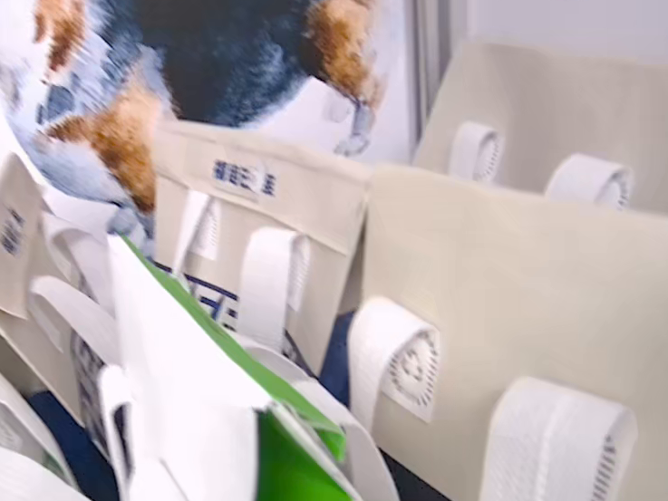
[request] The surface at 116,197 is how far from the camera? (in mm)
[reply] That's 507 millimeters.
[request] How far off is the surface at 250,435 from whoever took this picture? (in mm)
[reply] Roughly 132 millimeters from the viewpoint.
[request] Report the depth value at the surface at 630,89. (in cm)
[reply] 31.2 centimeters.
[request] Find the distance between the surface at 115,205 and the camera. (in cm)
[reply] 50.8 centimeters, roughly.
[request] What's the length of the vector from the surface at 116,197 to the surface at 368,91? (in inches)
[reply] 9.0 inches or so.
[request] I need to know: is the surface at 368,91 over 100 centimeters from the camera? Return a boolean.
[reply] False
